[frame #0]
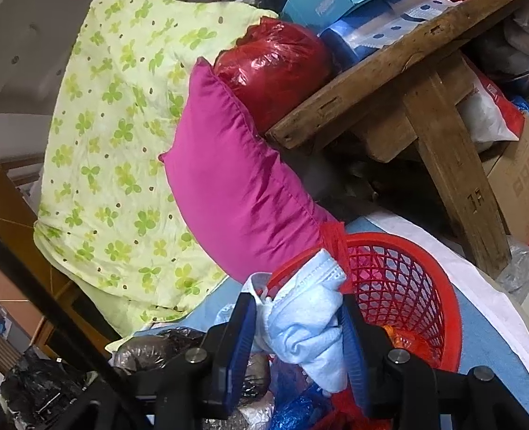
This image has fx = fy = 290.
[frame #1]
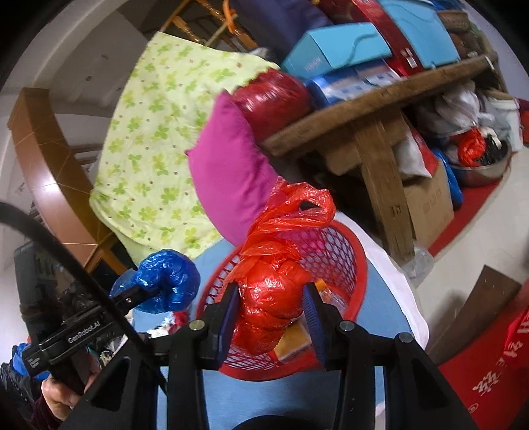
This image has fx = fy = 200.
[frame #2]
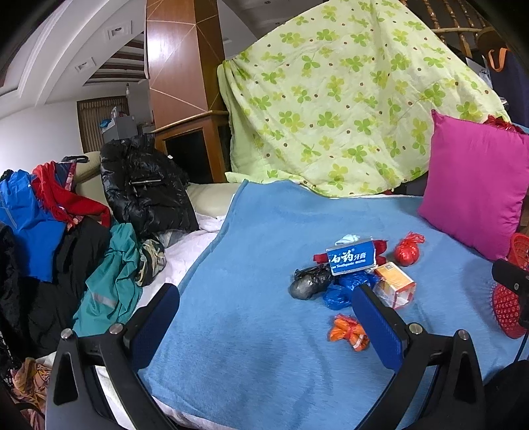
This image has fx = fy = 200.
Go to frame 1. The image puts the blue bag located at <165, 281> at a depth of 174 millimeters.
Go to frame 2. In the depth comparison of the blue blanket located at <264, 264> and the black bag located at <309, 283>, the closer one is the black bag.
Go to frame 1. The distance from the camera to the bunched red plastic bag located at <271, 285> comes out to 118 millimeters.
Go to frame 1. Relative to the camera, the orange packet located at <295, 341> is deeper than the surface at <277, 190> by 100 millimeters.
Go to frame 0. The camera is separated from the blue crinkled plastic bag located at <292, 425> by 177 millimeters.
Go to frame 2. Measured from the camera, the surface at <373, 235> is 519 millimeters away.
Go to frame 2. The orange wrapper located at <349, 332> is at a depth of 276 millimeters.
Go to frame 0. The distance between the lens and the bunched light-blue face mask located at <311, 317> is 110 millimeters.
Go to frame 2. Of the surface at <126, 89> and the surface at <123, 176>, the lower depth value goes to the surface at <123, 176>.
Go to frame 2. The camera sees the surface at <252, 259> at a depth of 526 millimeters.
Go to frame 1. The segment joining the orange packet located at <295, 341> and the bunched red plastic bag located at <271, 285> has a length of 175 millimeters.
